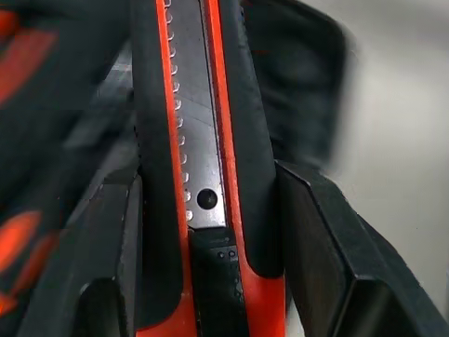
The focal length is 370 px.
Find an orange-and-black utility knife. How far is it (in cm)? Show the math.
Pixel: (212, 296)
Endpoints: (140, 150), (271, 148)
Size in pixels = sqrt((271 - 140)^2 + (150 - 148)^2) = 131 px
Actual size: about 3.3 cm
Depth = focal length * actual size / size in pixels = 370 * 3.3 / 131 = 9.3 cm
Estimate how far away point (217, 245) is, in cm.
8.8
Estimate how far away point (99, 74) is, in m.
0.196
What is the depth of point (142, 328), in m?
0.087
